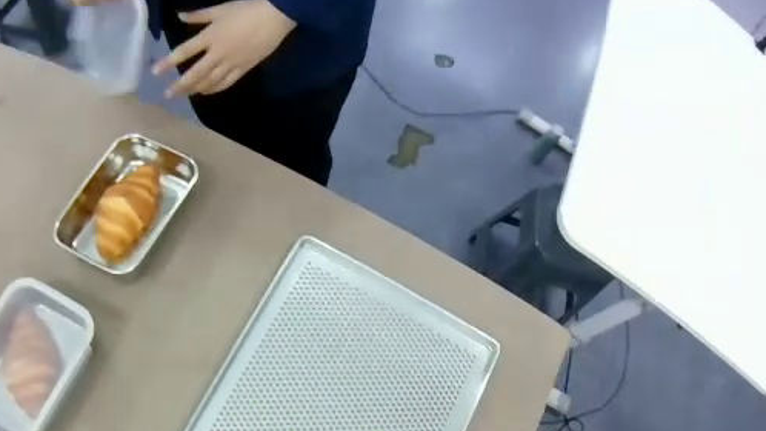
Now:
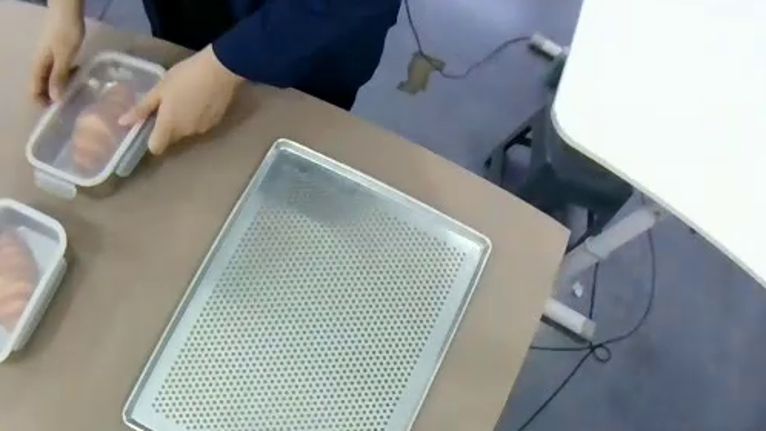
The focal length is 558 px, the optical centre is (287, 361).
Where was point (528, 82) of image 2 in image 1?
[514, 158]
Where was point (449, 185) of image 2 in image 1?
[462, 287]
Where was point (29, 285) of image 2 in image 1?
[52, 370]
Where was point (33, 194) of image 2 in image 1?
[54, 274]
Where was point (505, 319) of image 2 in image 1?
[509, 417]
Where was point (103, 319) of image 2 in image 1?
[125, 406]
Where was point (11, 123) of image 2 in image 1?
[29, 192]
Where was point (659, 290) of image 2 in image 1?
[632, 364]
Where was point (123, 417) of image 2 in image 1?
out of view
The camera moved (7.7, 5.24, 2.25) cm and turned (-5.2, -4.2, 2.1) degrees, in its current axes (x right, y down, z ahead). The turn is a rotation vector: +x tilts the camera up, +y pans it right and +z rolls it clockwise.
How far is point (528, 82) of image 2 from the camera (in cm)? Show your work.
Match in image 1: (514, 158)
Lens distortion: too large to triangulate
Depth ≈ 169.7 cm
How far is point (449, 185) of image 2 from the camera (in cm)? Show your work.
Match in image 1: (462, 287)
Lens distortion: too large to triangulate
Depth ≈ 68.4 cm
